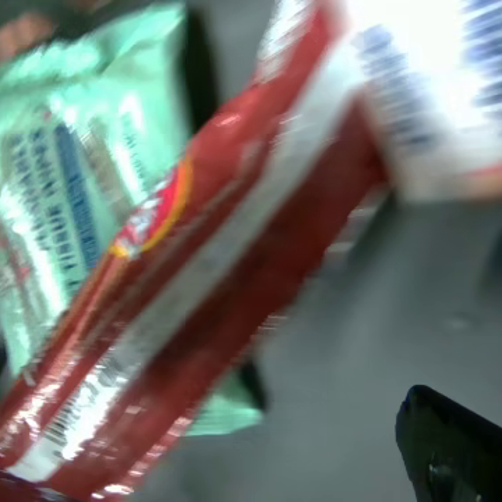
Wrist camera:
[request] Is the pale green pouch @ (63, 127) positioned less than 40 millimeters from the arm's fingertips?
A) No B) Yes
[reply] A) No
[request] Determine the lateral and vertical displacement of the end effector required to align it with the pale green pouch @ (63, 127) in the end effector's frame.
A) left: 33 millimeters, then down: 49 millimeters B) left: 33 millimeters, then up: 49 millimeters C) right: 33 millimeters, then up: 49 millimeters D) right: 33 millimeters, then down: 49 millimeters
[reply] B) left: 33 millimeters, then up: 49 millimeters
